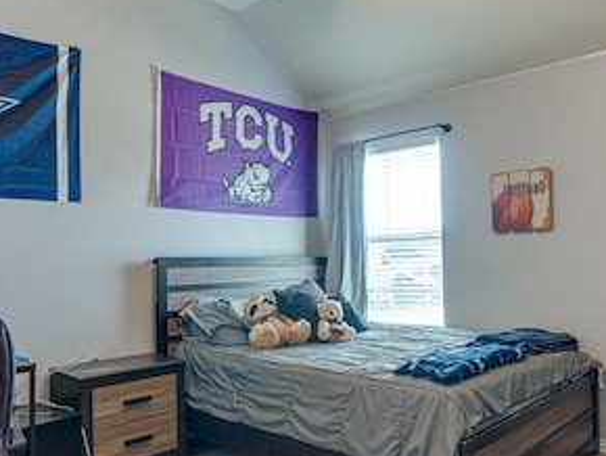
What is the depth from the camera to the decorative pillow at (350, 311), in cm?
402.3
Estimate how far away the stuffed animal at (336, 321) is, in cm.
366.0
